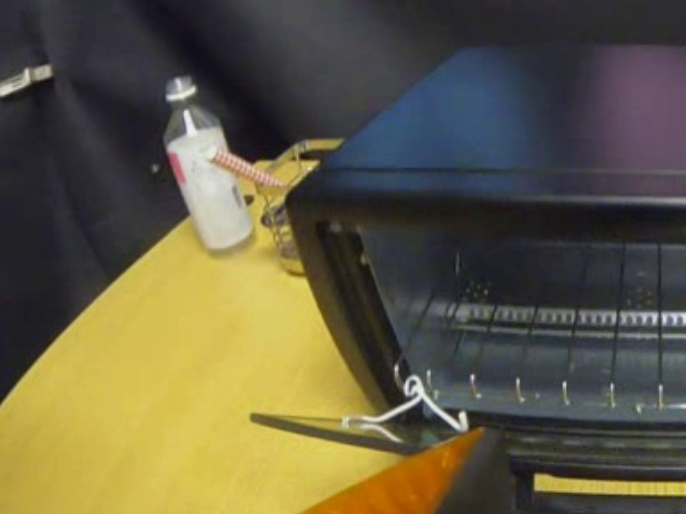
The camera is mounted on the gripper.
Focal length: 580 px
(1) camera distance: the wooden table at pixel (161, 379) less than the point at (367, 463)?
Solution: No
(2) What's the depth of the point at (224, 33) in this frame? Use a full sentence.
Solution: The point at (224, 33) lies at roughly 807 millimeters from the camera.
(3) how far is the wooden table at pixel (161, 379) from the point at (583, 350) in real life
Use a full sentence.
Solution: The point at (583, 350) and the wooden table at pixel (161, 379) sit about 361 millimeters from each other.
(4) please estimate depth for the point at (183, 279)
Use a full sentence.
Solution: Relative to the camera, the point at (183, 279) sits at a depth of 631 millimeters.
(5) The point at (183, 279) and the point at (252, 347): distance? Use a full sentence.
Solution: The direct distance between the point at (183, 279) and the point at (252, 347) works out to 181 millimeters.
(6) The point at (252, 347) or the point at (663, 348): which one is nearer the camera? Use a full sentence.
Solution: Of the point at (252, 347) and the point at (663, 348), the lower depth value goes to the point at (663, 348).
